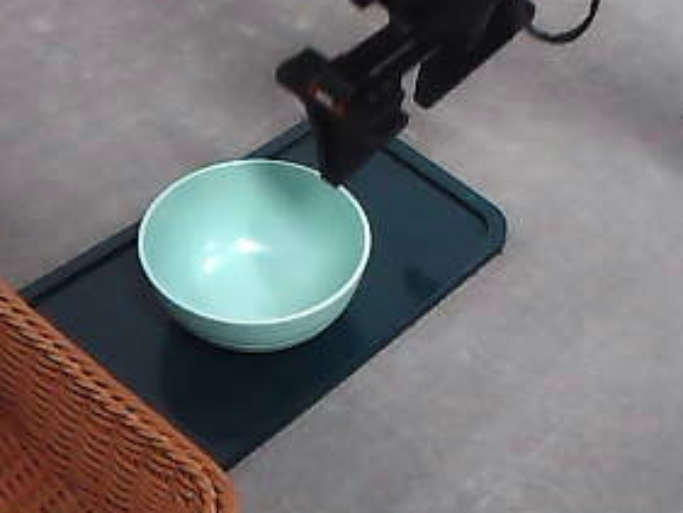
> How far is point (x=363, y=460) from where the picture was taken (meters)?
0.572 m
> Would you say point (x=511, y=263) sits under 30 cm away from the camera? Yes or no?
no
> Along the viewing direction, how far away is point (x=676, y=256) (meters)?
0.674 m
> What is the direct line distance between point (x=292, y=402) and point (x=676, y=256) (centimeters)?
26.0 cm
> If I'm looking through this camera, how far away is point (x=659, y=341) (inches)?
24.7 in
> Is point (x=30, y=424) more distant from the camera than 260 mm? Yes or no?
yes
